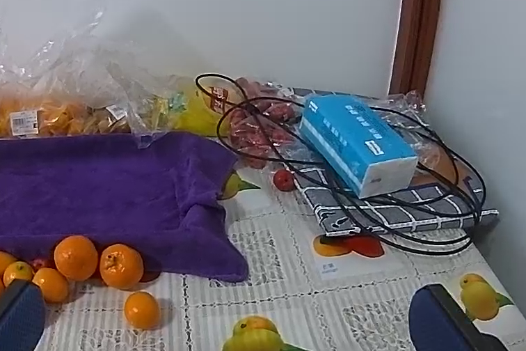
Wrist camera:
Operator: Based on real dimensions, which is larger, the blue tissue pack or the small orange at (74, 255)?
(a) the blue tissue pack
(b) the small orange
Robot: a
Operator: Vertical direction only, in the image: which way is the blue tissue pack from the small orange at (74, 255), up or down?
(a) down
(b) up
Robot: b
Operator: Which direction, right or left, would a robot push the fuzzy purple towel at (16, 196) to get it to the blue tissue pack?
(a) right
(b) left
Robot: a
